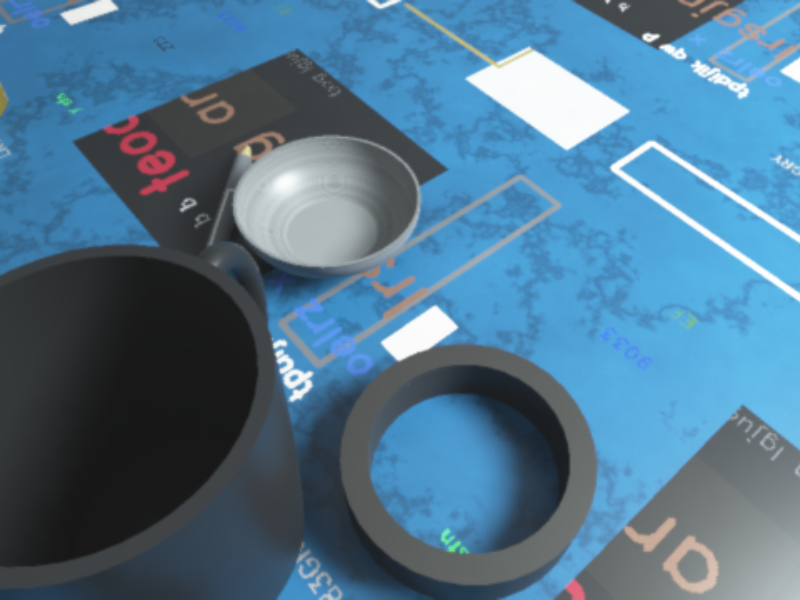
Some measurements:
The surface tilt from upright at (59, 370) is 2 degrees.
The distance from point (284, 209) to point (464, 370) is 137 mm.
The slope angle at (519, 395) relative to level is 90 degrees.
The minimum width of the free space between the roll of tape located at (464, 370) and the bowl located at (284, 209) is 52 mm.
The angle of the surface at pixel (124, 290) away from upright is 1 degree.
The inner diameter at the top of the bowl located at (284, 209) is 86 mm.
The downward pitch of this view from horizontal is 53 degrees.
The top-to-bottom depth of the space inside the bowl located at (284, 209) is 25 mm.
